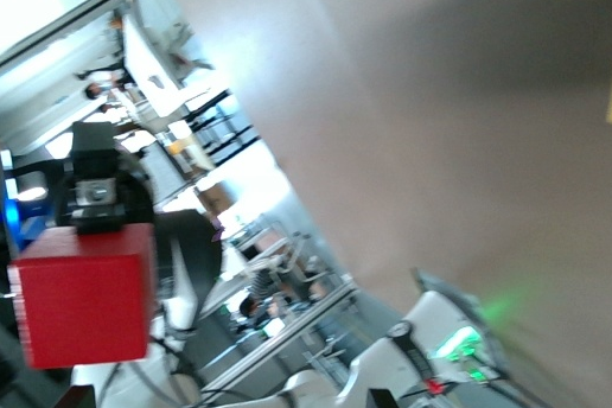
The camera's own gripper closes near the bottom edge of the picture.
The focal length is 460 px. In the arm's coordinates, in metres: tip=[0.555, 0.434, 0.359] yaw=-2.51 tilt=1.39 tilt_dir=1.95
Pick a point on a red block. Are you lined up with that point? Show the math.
Red block: at (84, 295)
Going straight down, the gripper lands: right of the image
Offset right in the image ≈ -0.060 m
Offset up in the image ≈ 0.009 m
Image right, in the arm's axes = (cos(yaw), sin(yaw)) = (cos(-2.51), sin(-2.51)) = (-0.807, -0.590)
Image up, in the arm's axes = (-sin(yaw), cos(yaw)) = (0.590, -0.807)
Move = offset right * image right + offset up * image up = -0.060 * (-0.807, -0.590) + 0.009 * (0.590, -0.807) = (0.054, 0.028) m
New position = tip + move = (0.555, 0.434) + (0.054, 0.028) = (0.609, 0.462) m
Distance to move = sqrt(0.054^2 + 0.028^2) = 0.061 m
Lined up (within 0.02 m)? 0.061 >= 0.02, so no
